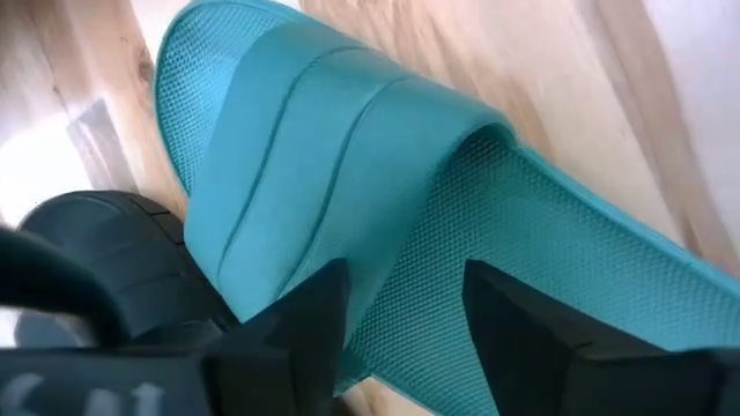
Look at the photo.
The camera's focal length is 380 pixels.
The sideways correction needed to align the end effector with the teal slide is 1.9 centimetres left.
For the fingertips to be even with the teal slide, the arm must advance 0.7 centimetres.
